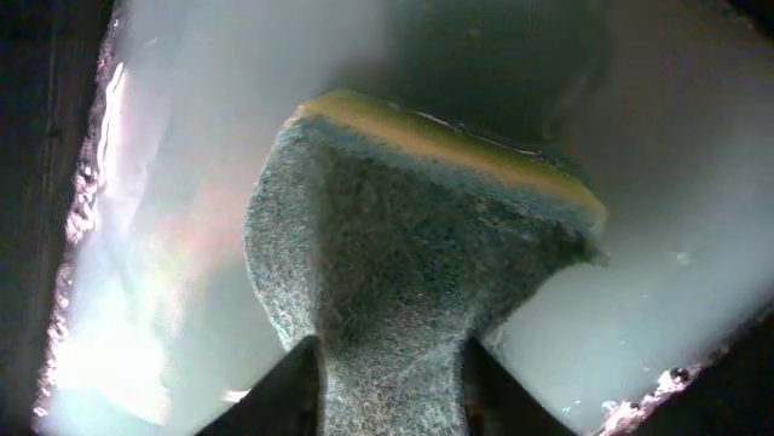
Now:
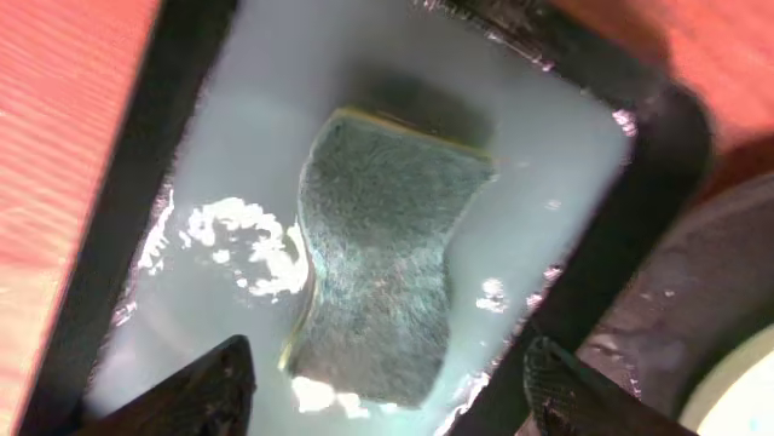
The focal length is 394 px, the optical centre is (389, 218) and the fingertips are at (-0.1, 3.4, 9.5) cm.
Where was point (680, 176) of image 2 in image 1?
out of view
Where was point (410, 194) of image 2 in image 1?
[428, 270]
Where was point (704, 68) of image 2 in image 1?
out of view
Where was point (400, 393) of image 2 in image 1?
out of view
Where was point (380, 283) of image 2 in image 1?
[371, 397]
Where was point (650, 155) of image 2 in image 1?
out of view
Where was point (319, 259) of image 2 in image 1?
[284, 337]
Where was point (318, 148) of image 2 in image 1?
[267, 173]
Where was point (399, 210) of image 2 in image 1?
[406, 293]
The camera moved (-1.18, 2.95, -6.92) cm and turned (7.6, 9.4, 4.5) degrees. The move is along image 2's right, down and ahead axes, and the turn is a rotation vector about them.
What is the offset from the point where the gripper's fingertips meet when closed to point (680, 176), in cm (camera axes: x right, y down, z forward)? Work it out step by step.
Same point in image 1: out of view, so can't triangulate
Depth ≈ 14.7 cm
Right of the camera = (x - centre x) * depth / focal length = (680 - 389) * 14.7 / 394 = 10.9 cm
Down from the camera = (y - centre y) * depth / focal length = (176 - 218) * 14.7 / 394 = -1.6 cm
Offset = (right, down, depth) - fingertips = (10.9, -1.6, 14.7) - (-0.1, 3.4, 9.5) = (11.0, -5.0, 5.2) cm
Is that point where the fingertips would close? no
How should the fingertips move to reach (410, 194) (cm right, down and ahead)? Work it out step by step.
Same point in image 1: (428, 270)
Lens distortion: small
Without the rotation = (428, 270) rotated by (-7.6, -9.4, -4.5) degrees = (369, 323)
Parallax in y = 323 - 194 = 129 px
Pixels from centre = 323 - 218 = 105 px
Depth = (focal length * move down - pixels from centre * move ahead) / parallax = (394 * 2.95 - 105 * (-6.92)) / 129 = (1162.3 - (-726.6)) / 129 = 1888.9 / 129 = 14.6 cm
Right of the camera = (x - centre x) * depth / focal length = (410 - 389) * 14.6 / 394 = 0.8 cm
Down from the camera = (y - centre y) * depth / focal length = (194 - 218) * 14.6 / 394 = -0.9 cm
Offset = (right, down, depth) - fingertips = (0.8, -0.9, 14.6) - (-0.1, 3.4, 9.5) = (0.9, -4.3, 5.1) cm
Is that point where the fingertips would close? no
